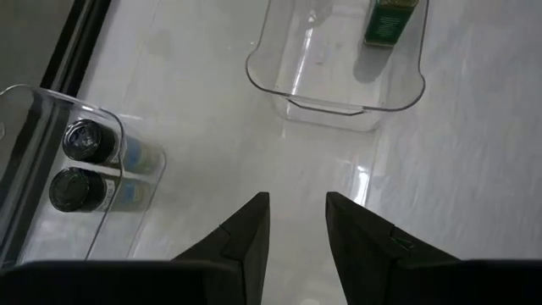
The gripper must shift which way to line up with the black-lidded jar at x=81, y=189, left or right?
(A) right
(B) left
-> (B) left
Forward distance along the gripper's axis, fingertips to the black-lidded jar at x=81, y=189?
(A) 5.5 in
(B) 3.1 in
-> (A) 5.5 in
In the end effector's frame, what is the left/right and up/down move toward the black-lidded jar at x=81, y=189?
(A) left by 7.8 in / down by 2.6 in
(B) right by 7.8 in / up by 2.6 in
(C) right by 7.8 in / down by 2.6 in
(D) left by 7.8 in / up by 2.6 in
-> (A) left by 7.8 in / down by 2.6 in
